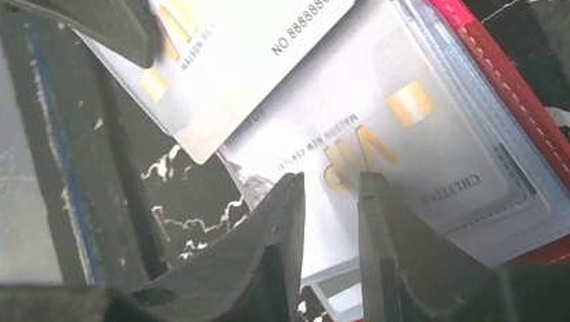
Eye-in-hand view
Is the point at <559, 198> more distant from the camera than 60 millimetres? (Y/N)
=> Y
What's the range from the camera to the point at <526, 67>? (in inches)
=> The camera is 5.2 inches from the point at <526, 67>.
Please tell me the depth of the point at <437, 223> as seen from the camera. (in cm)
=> Around 14.3 centimetres.
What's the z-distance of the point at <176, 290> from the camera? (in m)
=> It's about 0.078 metres away.
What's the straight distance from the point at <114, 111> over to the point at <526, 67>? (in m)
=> Close to 0.241 metres.
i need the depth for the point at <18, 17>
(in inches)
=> I'd say 16.4 inches.
